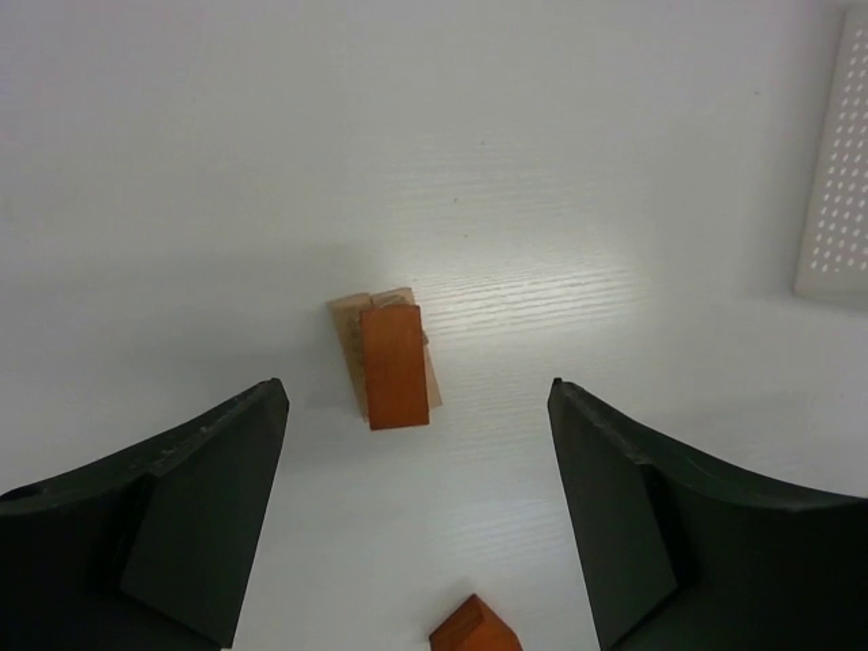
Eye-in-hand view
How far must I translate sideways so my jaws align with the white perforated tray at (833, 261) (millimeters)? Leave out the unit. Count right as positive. 262
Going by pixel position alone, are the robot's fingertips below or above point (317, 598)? Above
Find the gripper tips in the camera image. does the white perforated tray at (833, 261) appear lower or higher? Higher
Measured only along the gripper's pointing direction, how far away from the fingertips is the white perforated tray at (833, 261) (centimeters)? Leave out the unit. 16.6
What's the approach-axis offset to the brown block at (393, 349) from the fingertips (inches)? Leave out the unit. 3.0
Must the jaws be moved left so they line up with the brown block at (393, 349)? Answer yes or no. Yes
